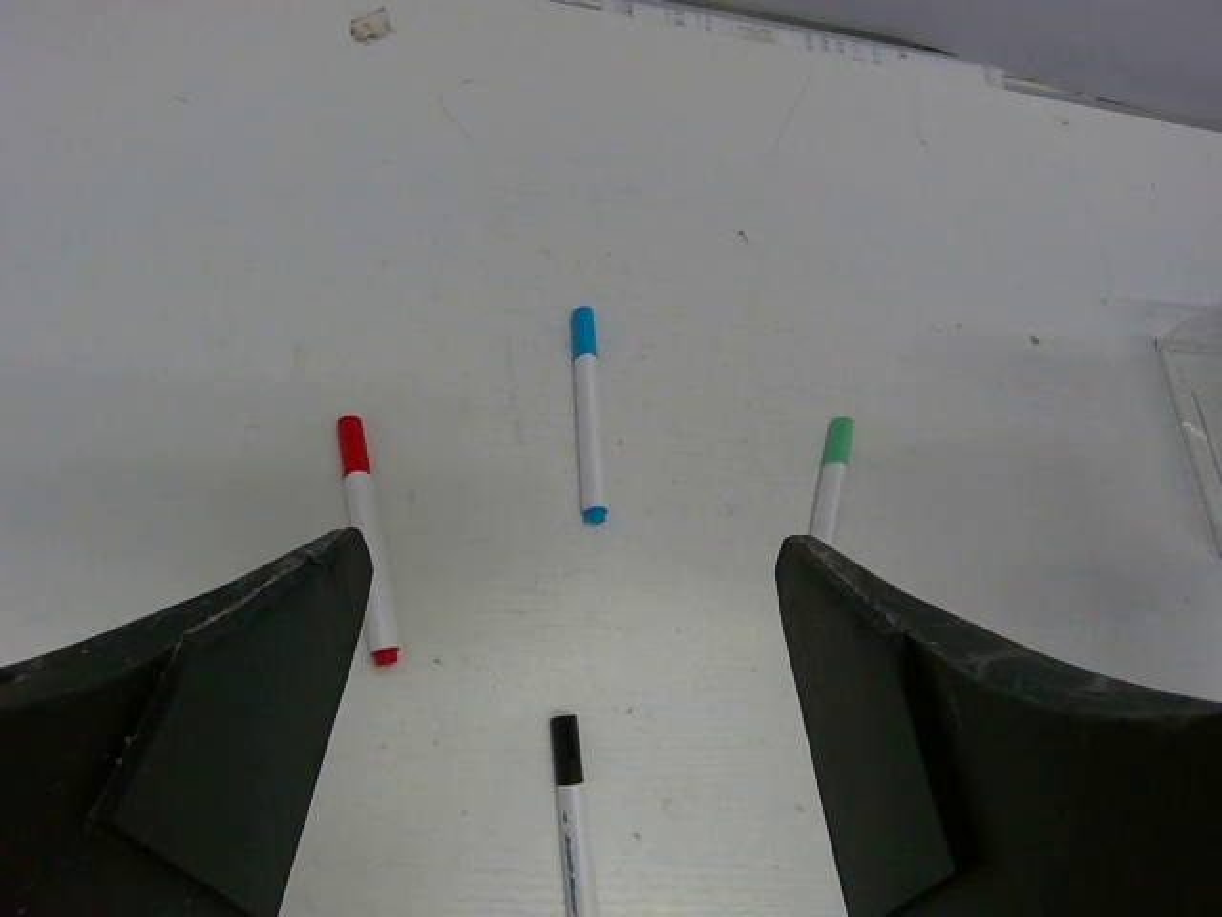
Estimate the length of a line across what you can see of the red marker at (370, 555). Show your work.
Actual span ≈ 12.4 cm
Endpoints: (349, 415), (387, 666)
Span in the image = √((387 - 349)² + (666 - 415)²) = 254 px
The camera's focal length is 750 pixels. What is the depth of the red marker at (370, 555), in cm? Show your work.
Depth = focal length × actual span / span in the image = 750 × 12.4 / 254 = 36.6 cm
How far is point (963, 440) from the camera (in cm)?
44.9
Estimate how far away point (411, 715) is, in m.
0.34
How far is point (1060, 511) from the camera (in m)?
0.45
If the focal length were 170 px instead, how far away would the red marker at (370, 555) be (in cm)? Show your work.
Depth = focal length × actual span / span in the image = 170 × 12.4 / 254 = 8.3 cm
